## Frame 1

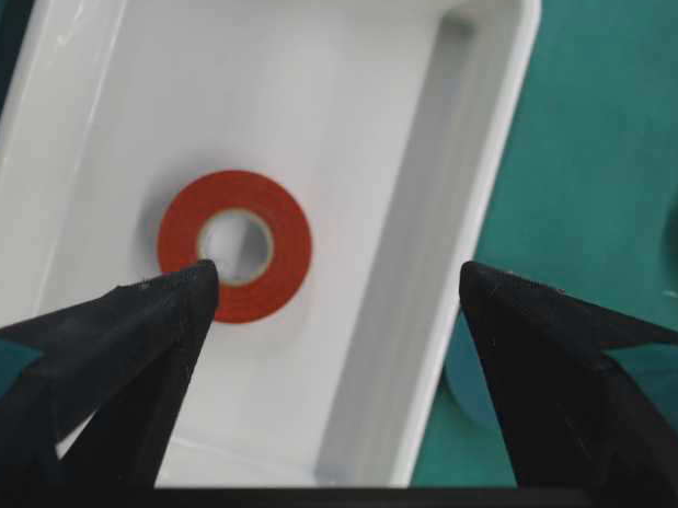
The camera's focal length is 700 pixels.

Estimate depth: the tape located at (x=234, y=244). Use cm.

34.3 centimetres.

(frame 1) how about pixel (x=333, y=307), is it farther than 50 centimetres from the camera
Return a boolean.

False

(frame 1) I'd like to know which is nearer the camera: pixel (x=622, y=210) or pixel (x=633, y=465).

Pixel (x=633, y=465).

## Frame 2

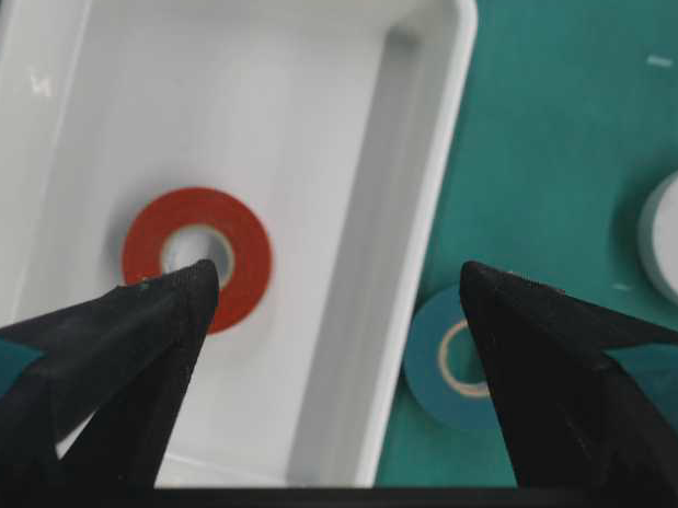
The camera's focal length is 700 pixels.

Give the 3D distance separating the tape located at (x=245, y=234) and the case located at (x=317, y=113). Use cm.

7.3 centimetres.

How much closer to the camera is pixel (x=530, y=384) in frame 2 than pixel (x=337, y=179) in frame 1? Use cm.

21.0 centimetres.

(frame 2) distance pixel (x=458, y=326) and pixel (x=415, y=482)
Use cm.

8.3 centimetres.

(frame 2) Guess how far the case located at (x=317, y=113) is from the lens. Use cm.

35.7 centimetres.

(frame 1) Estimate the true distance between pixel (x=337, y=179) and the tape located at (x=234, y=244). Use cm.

6.0 centimetres.

